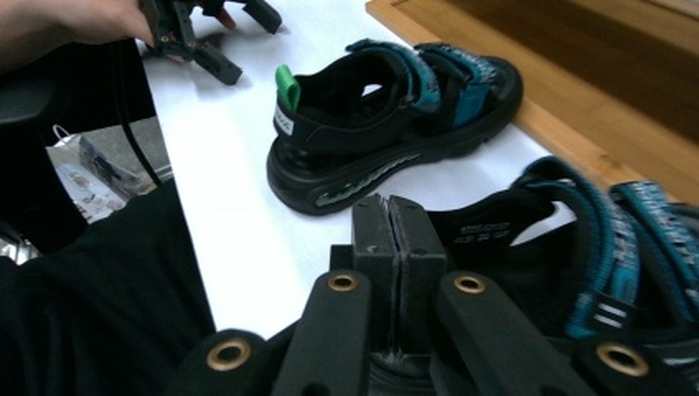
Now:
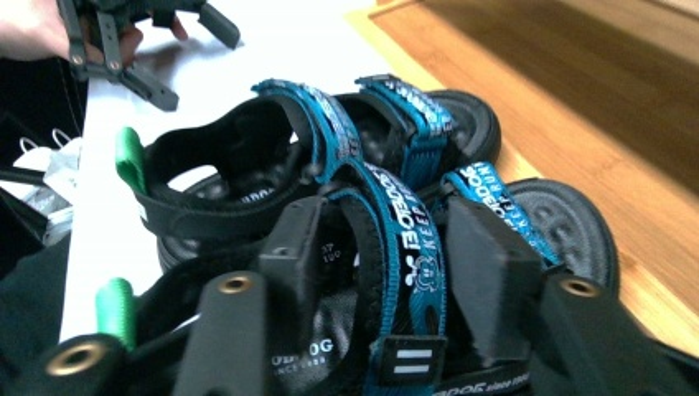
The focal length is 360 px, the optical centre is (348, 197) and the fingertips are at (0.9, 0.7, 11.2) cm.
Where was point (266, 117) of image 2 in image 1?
[359, 69]
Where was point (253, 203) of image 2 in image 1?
[365, 123]
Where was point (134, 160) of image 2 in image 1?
[297, 85]
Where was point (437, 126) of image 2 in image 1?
[485, 73]
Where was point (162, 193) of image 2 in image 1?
[307, 112]
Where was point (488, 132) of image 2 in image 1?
[515, 85]
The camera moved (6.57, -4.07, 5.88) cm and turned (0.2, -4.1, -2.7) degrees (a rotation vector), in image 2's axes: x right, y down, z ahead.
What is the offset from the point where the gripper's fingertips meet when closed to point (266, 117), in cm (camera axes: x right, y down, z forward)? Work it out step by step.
Match in image 1: (359, 69)
Lens distortion: small
Without the rotation = (359, 69) rotated by (-0.2, 4.1, 2.7) degrees = (391, 71)
Parallax in x = 391 - 266 = 125 px
Pixels from centre = 391 - 348 = 43 px
Depth = (focal length * move right - pixels from centre * move ahead) / parallax = (360 * 6.57 - 43 * 5.88) / 125 = (2365.2 - 252.84) / 125 = 2112.36 / 125 = 16.9 cm
Right of the camera = (x - centre x) * depth / focal length = (266 - 348) * 16.9 / 360 = -3.8 cm
Down from the camera = (y - centre y) * depth / focal length = (117 - 197) * 16.9 / 360 = -3.8 cm
Offset = (right, down, depth) - fingertips = (-3.8, -3.8, 16.9) - (0.9, 0.7, 11.2) = (-4.7, -4.5, 5.7) cm
If I closed now, would that point be between the fingertips? no
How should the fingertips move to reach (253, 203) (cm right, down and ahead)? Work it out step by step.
Match in image 1: (365, 123)
Lens distortion: small
Without the rotation = (365, 123) rotated by (-0.2, 4.1, 2.7) degrees = (394, 125)
Parallax in x = 394 - 253 = 141 px
Pixels from centre = 394 - 348 = 46 px
Depth = (focal length * move right - pixels from centre * move ahead) / parallax = (360 * 6.57 - 46 * 5.88) / 141 = (2365.2 - 270.48) / 141 = 2094.72 / 141 = 14.9 cm
Right of the camera = (x - centre x) * depth / focal length = (253 - 348) * 14.9 / 360 = -3.9 cm
Down from the camera = (y - centre y) * depth / focal length = (203 - 197) * 14.9 / 360 = 0.2 cm
Offset = (right, down, depth) - fingertips = (-3.9, 0.2, 14.9) - (0.9, 0.7, 11.2) = (-4.8, -0.5, 3.7) cm
If I closed now, would that point be between the fingertips? no
